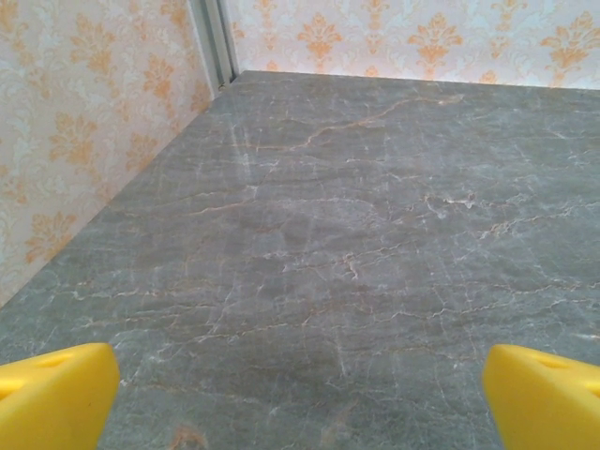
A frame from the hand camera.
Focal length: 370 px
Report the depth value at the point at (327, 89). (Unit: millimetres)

448 mm

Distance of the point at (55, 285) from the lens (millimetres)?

267 mm

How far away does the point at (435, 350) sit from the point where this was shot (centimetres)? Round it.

21 cm

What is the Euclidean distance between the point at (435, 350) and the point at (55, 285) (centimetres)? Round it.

26 cm

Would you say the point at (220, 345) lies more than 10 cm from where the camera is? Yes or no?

yes

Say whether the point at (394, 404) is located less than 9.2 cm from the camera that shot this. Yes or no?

no

